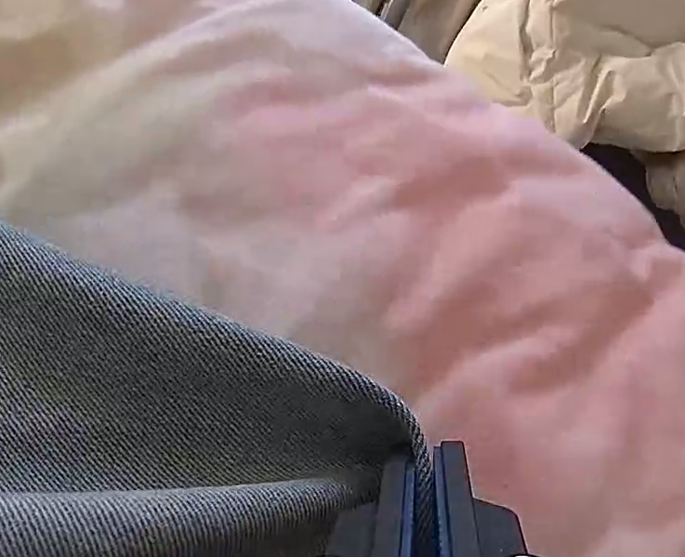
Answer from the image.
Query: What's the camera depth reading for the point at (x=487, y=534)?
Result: Approx. 3.5 inches.
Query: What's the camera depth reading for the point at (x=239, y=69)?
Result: Approx. 6.7 inches.
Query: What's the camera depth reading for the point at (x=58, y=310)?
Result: Approx. 4.2 inches.
